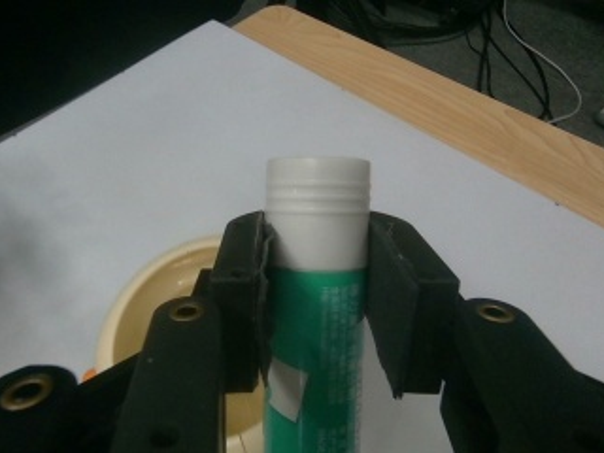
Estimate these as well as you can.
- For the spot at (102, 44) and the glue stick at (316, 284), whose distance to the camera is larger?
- The spot at (102, 44)
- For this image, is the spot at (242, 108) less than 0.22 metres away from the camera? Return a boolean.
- False
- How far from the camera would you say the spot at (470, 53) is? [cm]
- 142.3 centimetres
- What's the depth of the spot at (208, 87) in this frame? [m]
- 0.398 metres
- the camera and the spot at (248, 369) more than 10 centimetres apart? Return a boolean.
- False
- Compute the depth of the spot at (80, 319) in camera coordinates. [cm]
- 26.9 centimetres
